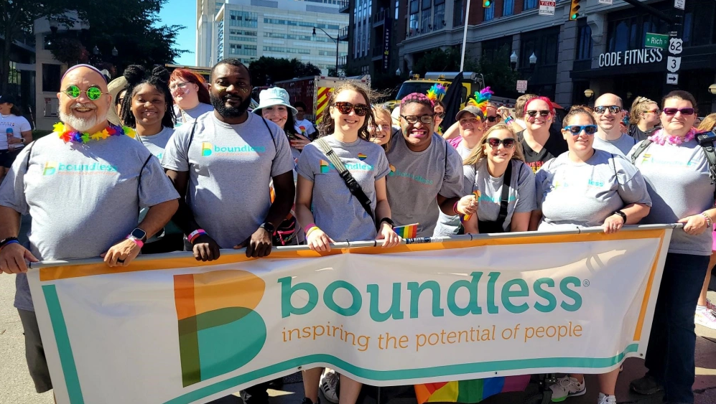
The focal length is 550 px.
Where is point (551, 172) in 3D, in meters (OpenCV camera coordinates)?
(1.29, -0.20, 3.61)

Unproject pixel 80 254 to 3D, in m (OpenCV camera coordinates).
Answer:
(-1.31, 0.25, 2.59)

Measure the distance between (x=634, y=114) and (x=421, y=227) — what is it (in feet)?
13.4

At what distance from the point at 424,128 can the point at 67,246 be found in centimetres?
213

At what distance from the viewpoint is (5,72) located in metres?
27.3

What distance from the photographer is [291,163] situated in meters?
3.18

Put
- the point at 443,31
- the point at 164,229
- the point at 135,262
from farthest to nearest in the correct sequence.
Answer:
the point at 443,31 > the point at 164,229 > the point at 135,262

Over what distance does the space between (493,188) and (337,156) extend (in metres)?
1.13

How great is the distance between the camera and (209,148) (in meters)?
2.91

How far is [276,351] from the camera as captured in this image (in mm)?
2985

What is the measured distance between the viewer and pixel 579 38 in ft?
93.3

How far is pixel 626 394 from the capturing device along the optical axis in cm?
383

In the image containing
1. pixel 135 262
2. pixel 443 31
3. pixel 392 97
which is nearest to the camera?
pixel 135 262

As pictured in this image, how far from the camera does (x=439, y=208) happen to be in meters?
3.75

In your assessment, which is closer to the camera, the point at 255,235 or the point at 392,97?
the point at 255,235

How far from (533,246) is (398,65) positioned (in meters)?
48.0

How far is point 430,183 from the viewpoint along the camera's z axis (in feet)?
11.8

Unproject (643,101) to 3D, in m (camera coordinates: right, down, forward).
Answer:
(3.34, -1.18, 6.34)

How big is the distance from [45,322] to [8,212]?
1.79 ft

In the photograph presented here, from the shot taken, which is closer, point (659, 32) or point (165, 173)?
point (165, 173)

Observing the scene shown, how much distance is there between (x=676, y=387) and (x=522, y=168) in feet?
5.60

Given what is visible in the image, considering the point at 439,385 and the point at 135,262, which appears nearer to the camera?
the point at 135,262

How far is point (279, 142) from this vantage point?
310 cm
